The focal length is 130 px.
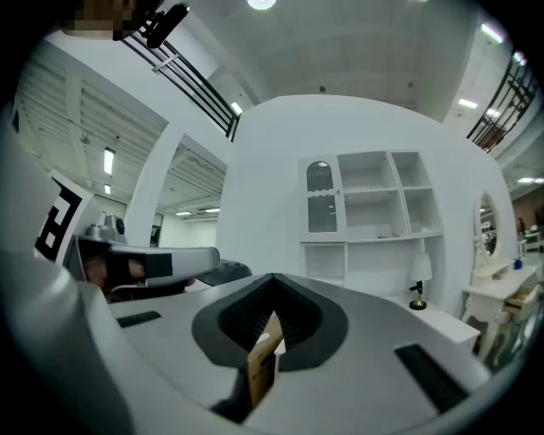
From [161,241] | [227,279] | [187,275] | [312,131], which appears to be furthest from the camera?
[161,241]

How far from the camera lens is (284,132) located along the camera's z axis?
59.12 inches

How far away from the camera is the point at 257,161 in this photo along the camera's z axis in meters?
1.555

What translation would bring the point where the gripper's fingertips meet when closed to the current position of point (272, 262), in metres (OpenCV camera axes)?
(-0.003, 0.404, 1.045)

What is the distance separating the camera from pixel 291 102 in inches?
64.92

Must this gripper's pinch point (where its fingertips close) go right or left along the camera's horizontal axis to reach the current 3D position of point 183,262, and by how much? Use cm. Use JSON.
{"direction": "left", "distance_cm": 7.0}

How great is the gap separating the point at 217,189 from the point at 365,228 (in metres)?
3.246

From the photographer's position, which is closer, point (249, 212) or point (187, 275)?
point (187, 275)

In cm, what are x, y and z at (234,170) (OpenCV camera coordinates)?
(-55.1, -61.3, 170.8)

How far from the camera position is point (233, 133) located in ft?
6.945

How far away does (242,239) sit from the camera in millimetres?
1359

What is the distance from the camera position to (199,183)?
9.331 feet

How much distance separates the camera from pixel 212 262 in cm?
11.1

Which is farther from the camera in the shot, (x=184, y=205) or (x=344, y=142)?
(x=184, y=205)

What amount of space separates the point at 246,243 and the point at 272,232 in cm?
33.0

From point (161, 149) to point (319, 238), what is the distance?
5.289 feet

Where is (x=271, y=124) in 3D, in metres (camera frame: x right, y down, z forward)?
(-0.028, -1.308, 1.655)

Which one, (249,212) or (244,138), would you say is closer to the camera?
(249,212)

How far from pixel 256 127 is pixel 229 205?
4.217ft

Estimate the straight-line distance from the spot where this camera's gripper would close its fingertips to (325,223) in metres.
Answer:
0.758

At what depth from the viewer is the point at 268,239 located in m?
1.226

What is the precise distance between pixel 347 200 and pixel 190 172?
2.819m

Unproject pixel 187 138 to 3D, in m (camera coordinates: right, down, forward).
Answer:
(-1.045, -0.924, 1.255)

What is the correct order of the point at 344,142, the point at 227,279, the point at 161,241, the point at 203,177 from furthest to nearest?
the point at 161,241
the point at 203,177
the point at 344,142
the point at 227,279

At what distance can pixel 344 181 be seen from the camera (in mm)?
1027

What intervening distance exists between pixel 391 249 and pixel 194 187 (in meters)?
3.830

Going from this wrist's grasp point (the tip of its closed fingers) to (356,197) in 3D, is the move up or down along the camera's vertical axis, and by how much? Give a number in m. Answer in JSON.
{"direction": "up", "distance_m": 0.171}
